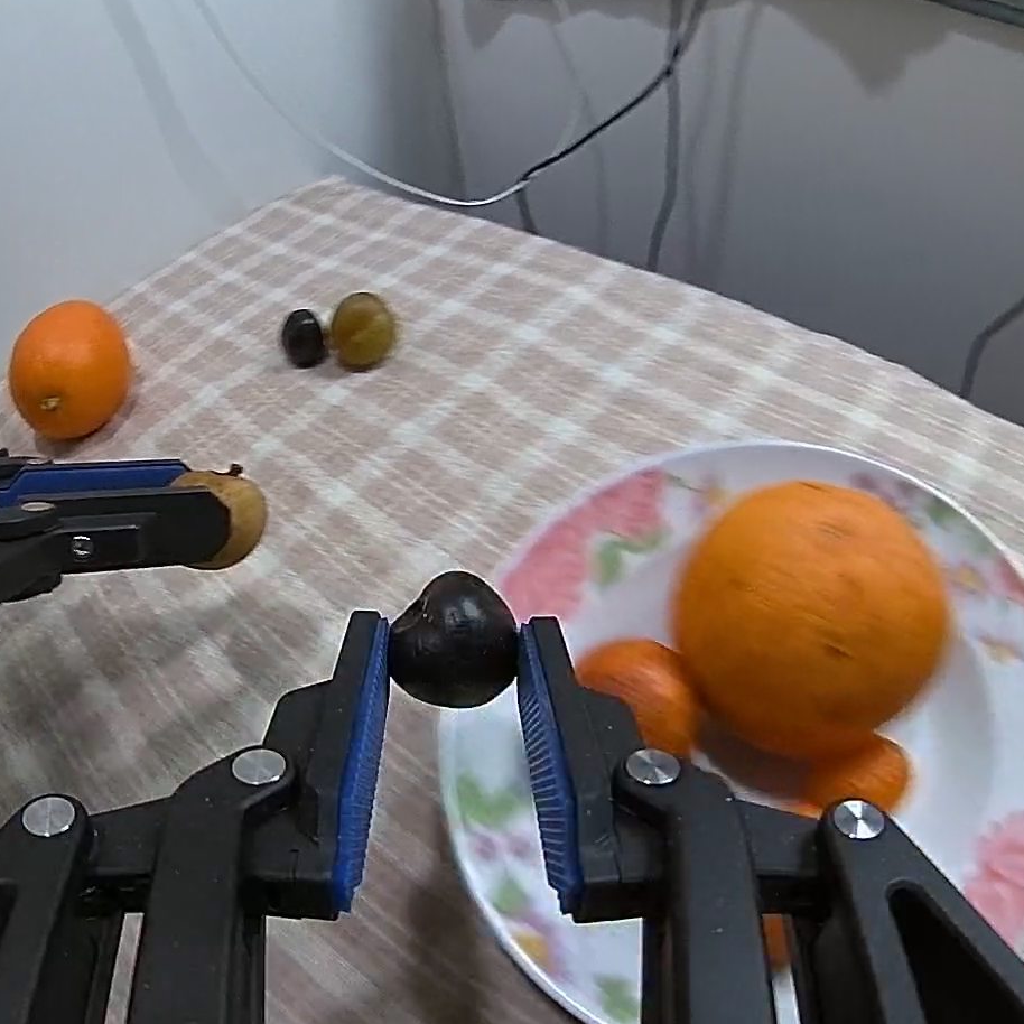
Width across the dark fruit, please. Around 0.9 inches
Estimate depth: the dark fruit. Around 4.6 inches
